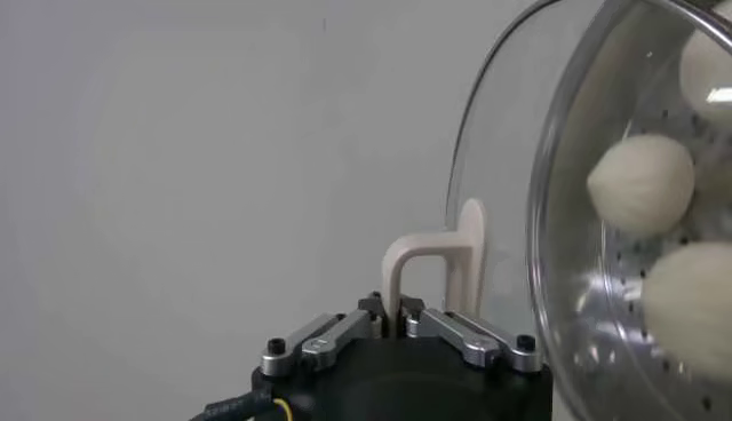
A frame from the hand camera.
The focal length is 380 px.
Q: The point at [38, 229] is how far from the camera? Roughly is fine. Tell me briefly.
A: I'd say 56 cm.
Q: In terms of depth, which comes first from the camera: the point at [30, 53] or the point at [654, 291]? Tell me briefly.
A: The nearer one is the point at [654, 291].
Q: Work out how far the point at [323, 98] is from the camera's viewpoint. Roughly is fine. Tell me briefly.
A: It's 49 cm away.
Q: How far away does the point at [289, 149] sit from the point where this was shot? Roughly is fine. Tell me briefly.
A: Somewhere near 51 cm.
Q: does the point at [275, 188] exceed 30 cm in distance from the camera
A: yes
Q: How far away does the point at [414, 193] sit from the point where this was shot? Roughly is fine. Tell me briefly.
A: About 51 cm from the camera.
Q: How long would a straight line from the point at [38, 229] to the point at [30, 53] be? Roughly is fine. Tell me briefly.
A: Around 25 cm.
